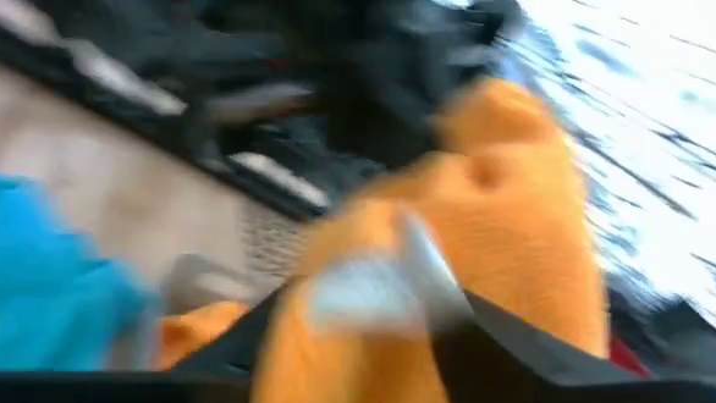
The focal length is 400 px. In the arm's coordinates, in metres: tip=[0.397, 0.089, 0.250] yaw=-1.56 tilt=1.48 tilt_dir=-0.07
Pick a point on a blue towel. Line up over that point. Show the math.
Blue towel: pixel (38, 303)
Going straight down, the gripper lands: below the picture
Error right in the picture ≈ -0.091 m
Error up in the picture ≈ 0.111 m
Picture right, in the arm's axes = (cos(yaw), sin(yaw)) = (cos(-1.56), sin(-1.56)) = (0.011, -1.000)
Picture up, in the arm's axes = (-sin(yaw), cos(yaw)) = (1.000, 0.011)
Move = error right * picture right + error up * picture up = -0.091 * (0.011, -1.000) + 0.111 * (1.000, 0.011) = (0.110, 0.092) m
Target = tip + move = (0.397, 0.089) + (0.110, 0.092) = (0.507, 0.181) m
Distance to move = sqrt(0.110^2 + 0.092^2) = 0.143 m
Lined up before the move (within 0.02 m)? 0.143 >= 0.02, so no
